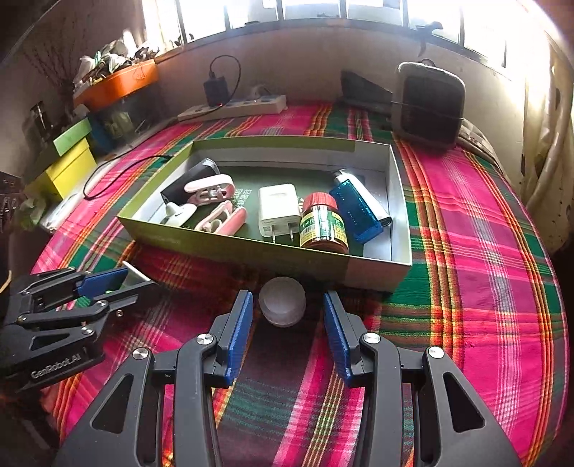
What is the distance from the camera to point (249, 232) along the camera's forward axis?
0.592ft

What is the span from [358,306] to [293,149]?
17.6 cm

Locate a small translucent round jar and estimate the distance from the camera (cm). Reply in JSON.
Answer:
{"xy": [282, 301], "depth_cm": 12.1}

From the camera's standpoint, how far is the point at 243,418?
93 millimetres

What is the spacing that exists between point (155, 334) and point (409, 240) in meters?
0.18

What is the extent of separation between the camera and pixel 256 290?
14.7 centimetres

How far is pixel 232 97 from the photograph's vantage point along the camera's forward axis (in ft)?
1.55

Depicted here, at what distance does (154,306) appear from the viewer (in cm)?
14.3

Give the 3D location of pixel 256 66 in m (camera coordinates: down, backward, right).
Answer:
(-0.416, -0.402, -0.069)

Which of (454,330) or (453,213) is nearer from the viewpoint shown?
(454,330)

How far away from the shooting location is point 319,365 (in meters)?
0.11

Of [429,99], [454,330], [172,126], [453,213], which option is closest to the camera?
[454,330]

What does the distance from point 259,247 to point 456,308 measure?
147mm

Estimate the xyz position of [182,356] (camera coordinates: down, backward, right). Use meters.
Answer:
(0.041, -0.065, -0.037)

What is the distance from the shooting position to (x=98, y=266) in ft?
0.57

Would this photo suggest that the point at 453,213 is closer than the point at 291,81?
Yes

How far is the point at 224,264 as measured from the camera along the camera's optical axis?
16.2cm

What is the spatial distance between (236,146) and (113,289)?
0.665ft
